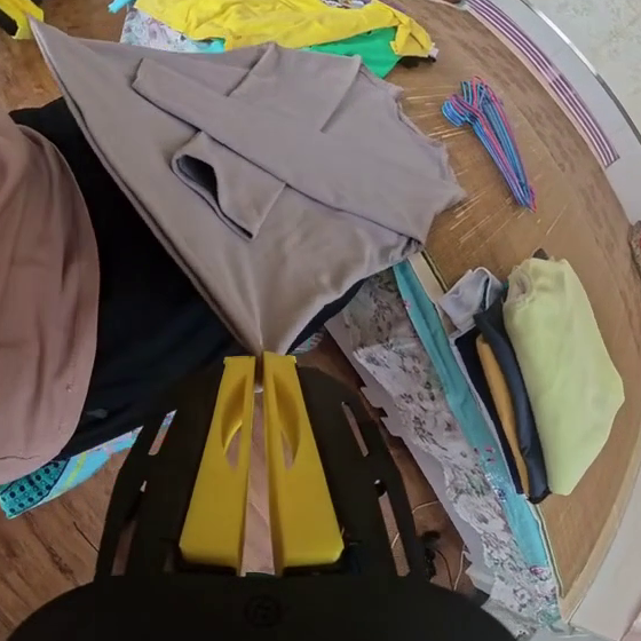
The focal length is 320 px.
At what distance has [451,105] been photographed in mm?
823

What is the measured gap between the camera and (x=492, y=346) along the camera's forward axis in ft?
1.70

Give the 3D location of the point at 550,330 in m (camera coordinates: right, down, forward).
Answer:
(0.373, 0.004, 0.456)

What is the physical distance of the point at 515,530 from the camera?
2.392ft

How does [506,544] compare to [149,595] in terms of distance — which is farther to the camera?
[506,544]

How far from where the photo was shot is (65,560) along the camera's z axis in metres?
0.69

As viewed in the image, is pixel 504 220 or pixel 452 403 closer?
pixel 452 403

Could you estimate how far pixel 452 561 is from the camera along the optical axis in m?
1.26

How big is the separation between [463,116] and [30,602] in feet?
7.45

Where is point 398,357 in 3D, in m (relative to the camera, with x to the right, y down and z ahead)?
(0.199, 0.089, 0.801)

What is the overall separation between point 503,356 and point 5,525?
160.3cm

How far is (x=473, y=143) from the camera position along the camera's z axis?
0.89m

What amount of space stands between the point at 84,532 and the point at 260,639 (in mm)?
1279

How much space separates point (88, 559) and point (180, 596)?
51.54 inches

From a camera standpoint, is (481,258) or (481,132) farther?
(481,132)

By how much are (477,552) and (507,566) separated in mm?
330

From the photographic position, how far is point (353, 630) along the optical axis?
37 millimetres

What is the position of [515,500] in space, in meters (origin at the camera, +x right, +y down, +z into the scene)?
(0.546, 0.450, 0.697)

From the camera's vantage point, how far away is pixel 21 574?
581 mm

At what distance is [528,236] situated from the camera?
2.897ft

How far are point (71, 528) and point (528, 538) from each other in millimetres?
1518
